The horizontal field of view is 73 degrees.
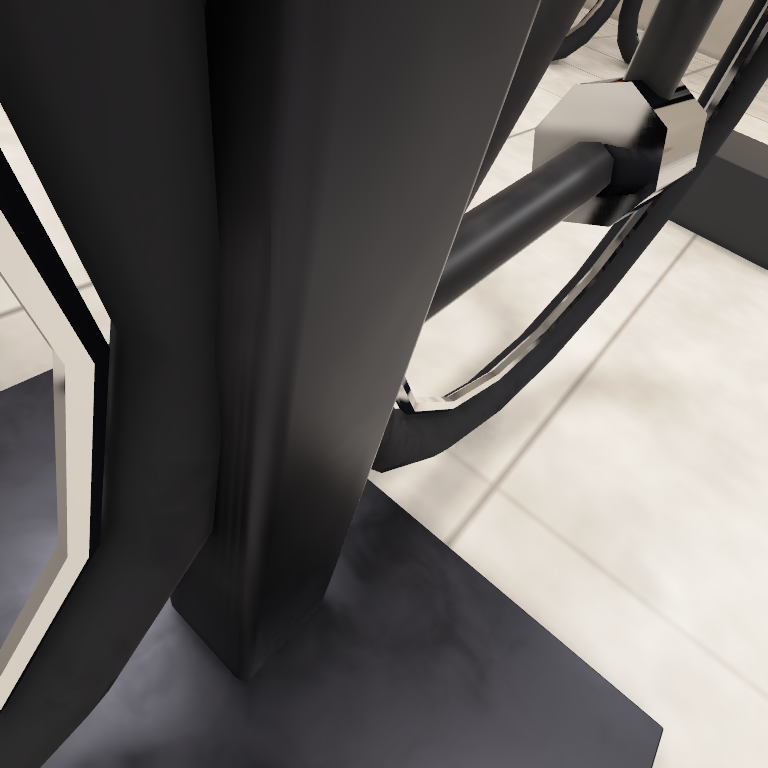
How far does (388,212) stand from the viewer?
0.490 ft

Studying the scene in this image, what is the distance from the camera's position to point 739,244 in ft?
4.290

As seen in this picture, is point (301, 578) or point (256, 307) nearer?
point (256, 307)

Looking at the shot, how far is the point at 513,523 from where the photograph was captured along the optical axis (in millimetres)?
610

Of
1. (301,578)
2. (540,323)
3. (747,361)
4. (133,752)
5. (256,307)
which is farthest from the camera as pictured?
(747,361)

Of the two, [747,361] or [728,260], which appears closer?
[747,361]

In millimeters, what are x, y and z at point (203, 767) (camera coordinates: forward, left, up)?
(372, 131, -278)

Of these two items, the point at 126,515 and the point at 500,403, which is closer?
the point at 126,515

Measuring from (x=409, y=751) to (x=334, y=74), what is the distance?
467mm

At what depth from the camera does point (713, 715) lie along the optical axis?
20.04 inches

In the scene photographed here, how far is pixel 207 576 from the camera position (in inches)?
12.53

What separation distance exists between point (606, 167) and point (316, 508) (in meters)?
0.329

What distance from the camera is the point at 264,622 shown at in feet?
1.101

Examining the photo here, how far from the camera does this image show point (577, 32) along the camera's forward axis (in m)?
2.338

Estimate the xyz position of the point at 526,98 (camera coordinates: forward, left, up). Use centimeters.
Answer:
(21.8, -6.1, 12.2)

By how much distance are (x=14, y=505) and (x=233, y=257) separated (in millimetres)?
465

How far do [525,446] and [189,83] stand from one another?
65.3 cm

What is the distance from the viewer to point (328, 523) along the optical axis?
0.313 metres

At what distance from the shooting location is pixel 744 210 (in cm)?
126.8

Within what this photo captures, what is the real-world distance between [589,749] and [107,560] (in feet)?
1.405

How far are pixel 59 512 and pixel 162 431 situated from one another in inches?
2.48

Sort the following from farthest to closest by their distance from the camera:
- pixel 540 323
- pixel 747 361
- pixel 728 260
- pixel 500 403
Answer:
pixel 728 260
pixel 747 361
pixel 540 323
pixel 500 403

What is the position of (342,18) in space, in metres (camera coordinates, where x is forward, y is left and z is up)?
(0.096, 0.008, 0.068)
